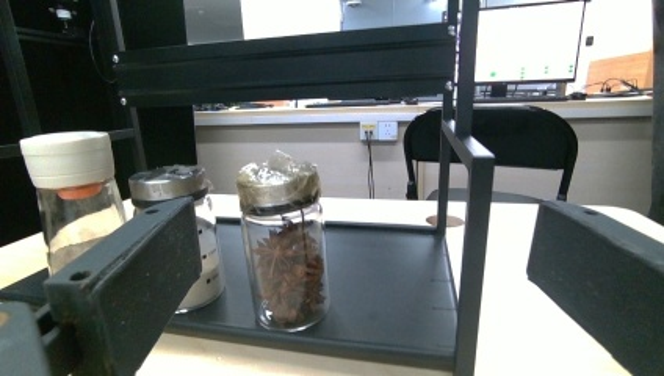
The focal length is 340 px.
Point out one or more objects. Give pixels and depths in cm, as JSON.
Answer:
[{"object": "black chair", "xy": [508, 144], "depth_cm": 98.8}]

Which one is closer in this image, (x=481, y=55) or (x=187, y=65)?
(x=187, y=65)

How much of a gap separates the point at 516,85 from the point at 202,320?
2.023 metres

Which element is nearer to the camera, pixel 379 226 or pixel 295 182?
pixel 295 182

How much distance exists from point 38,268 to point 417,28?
0.502m

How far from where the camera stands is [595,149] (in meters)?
1.481

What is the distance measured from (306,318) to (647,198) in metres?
1.867

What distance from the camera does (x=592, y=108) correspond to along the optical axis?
142.3 centimetres

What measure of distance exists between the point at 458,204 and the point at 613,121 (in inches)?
53.66

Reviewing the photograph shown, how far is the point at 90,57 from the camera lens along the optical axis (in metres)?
1.461

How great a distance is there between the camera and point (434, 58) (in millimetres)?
341

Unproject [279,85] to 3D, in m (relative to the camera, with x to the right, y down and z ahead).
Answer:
(-0.059, -0.118, 0.390)

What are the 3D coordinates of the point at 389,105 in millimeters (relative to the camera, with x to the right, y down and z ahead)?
(302, -434, 1781)

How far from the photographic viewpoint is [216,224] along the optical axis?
18.19 inches

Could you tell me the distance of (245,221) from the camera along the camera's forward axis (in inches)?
9.18

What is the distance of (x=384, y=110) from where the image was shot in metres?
1.748

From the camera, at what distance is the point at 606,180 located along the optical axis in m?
1.504

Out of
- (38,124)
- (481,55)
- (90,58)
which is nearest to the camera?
(38,124)
